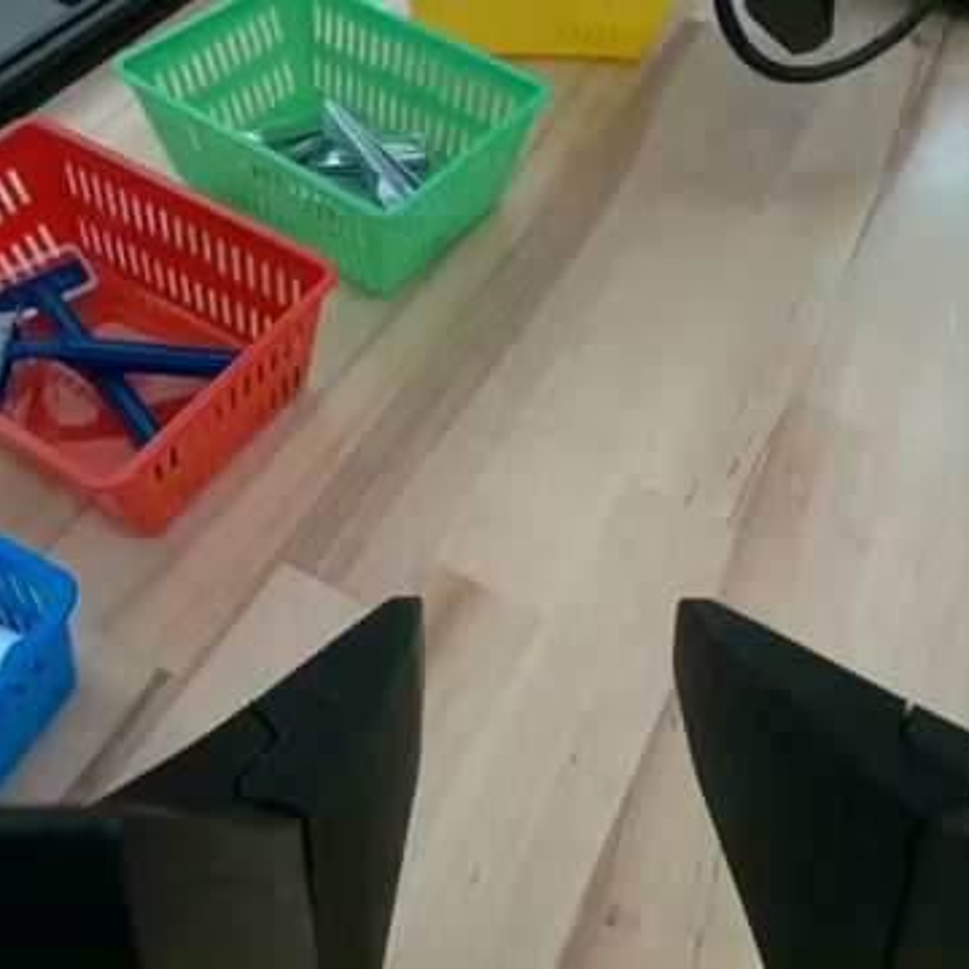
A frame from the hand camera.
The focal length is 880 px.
end effector tip to the red basket near column 208, row 283 distance ... 11 inches
end effector tip to the green basket near column 243, row 68 distance ... 15 inches
